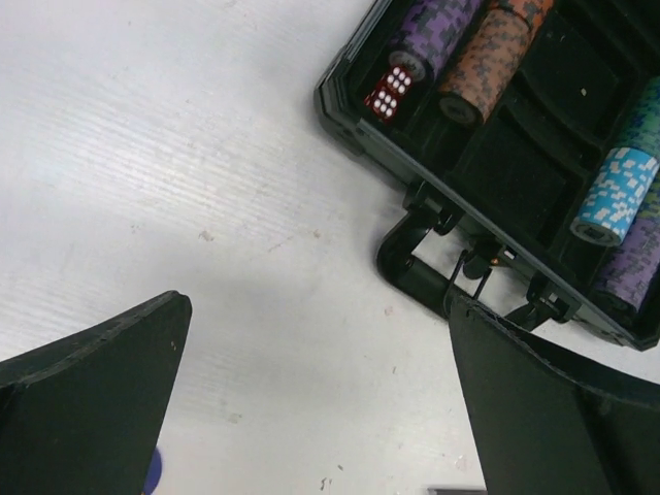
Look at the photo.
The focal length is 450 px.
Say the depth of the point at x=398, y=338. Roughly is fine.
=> roughly 0.32 m
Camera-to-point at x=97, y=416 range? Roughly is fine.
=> roughly 0.09 m
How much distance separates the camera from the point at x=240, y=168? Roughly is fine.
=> roughly 0.28 m
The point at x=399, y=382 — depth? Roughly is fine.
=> roughly 0.33 m
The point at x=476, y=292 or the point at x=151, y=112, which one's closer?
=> the point at x=151, y=112
